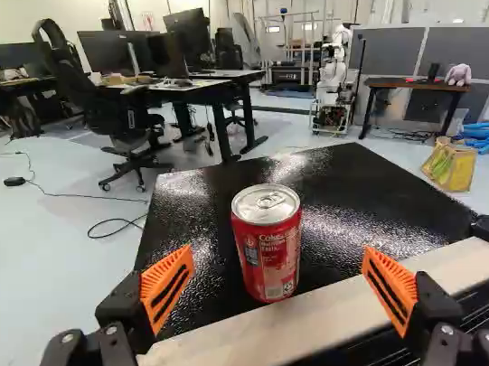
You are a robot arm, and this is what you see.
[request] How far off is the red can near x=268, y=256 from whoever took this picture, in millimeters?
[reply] 169 millimeters.
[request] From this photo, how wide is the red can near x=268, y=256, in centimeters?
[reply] 5.2 centimeters.
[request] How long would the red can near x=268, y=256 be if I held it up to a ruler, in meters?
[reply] 0.115 meters.
